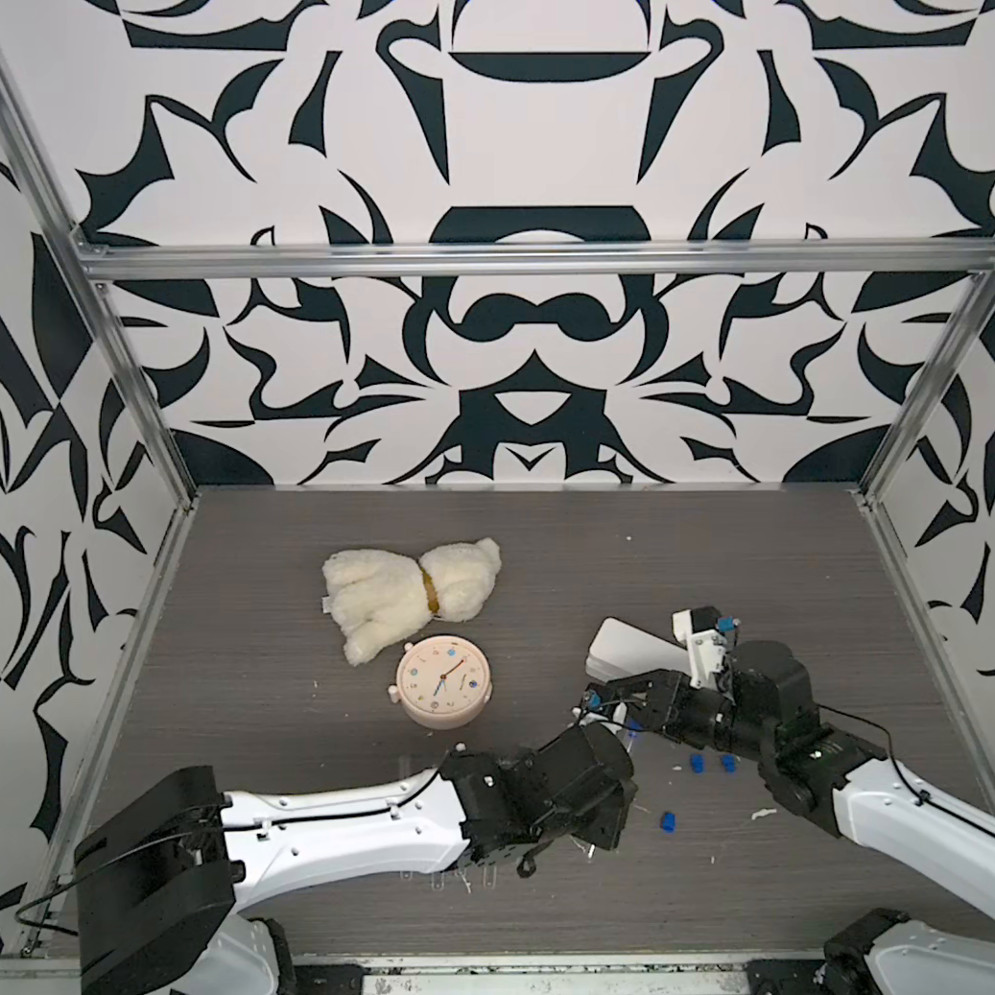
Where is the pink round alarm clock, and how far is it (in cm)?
(443, 680), 96.7 cm
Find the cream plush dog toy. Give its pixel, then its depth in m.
(375, 598), 0.964 m
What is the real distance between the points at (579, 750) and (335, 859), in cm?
20.8
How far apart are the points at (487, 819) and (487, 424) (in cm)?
75.2
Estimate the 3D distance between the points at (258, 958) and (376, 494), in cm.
77.9
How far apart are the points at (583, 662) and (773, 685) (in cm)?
37.8
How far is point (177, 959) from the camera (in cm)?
43.4
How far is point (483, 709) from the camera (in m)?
0.97
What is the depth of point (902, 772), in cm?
58.7
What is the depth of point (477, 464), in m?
1.25
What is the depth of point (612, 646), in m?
0.99
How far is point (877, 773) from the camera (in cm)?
59.6
